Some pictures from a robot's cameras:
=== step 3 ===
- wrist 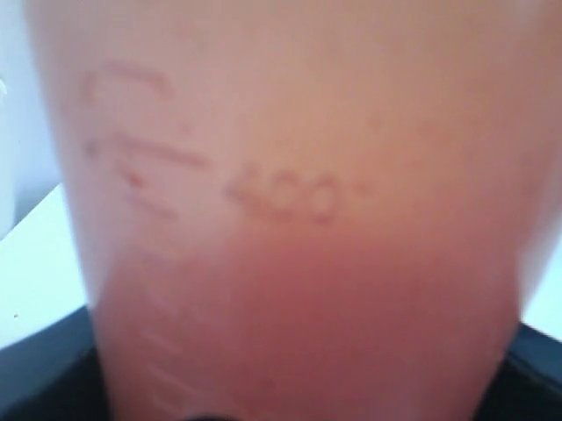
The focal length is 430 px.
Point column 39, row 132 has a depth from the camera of 19 inches.
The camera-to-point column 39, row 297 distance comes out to 16 inches.
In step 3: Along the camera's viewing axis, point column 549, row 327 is 13 inches out.
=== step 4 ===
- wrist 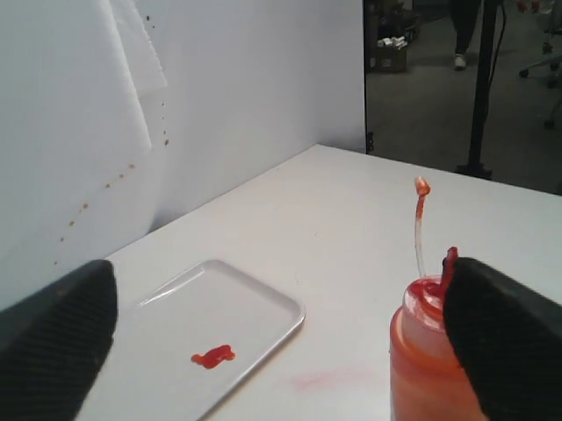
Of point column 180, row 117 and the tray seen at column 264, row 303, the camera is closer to the tray seen at column 264, row 303.
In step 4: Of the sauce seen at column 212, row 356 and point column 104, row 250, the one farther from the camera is point column 104, row 250.
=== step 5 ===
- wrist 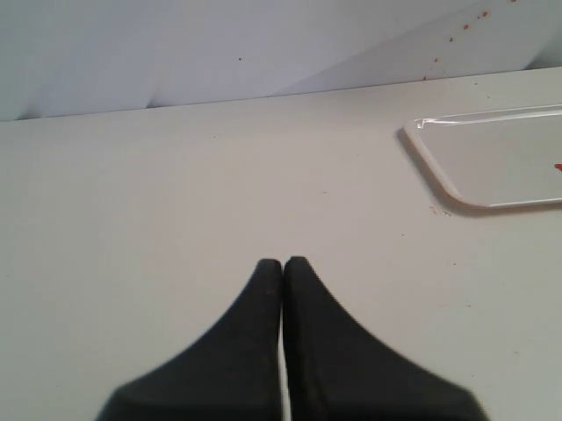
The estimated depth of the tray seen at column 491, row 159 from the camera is 19 inches.
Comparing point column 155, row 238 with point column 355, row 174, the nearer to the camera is point column 155, row 238.
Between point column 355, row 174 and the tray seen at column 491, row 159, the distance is 6 inches.
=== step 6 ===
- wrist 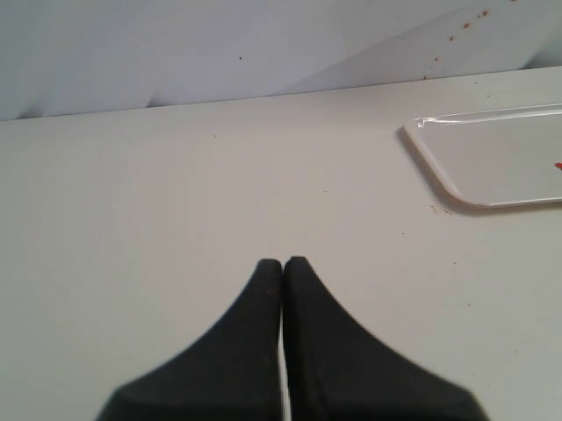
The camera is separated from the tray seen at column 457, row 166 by 18 inches.
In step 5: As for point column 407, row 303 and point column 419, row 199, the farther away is point column 419, row 199.
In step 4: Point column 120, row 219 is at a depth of 26 inches.
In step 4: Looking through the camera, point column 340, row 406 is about 16 inches away.
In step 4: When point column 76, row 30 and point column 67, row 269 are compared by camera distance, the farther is point column 67, row 269.
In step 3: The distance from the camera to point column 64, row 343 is 3 inches.
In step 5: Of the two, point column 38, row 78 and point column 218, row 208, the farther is point column 38, row 78.
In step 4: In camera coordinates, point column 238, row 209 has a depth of 29 inches.
